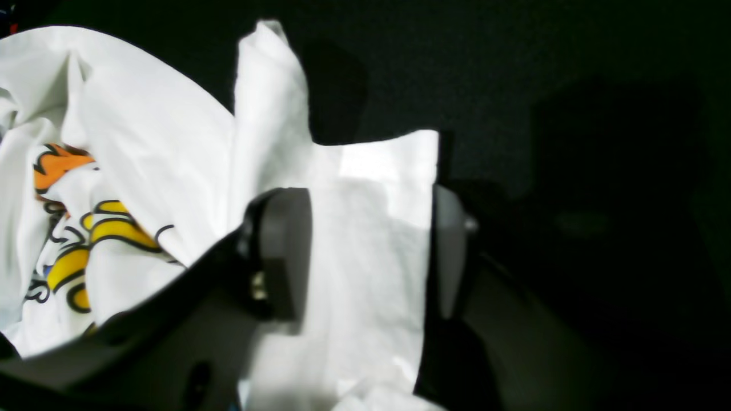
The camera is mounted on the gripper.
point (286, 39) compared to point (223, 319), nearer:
Point (223, 319).
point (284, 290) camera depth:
8.3 cm.
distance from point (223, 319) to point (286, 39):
12.9 cm.
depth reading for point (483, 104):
10.7 cm.
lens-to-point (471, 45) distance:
11.1 cm.
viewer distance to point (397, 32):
12.4 cm.
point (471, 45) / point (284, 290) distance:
10.3 cm.
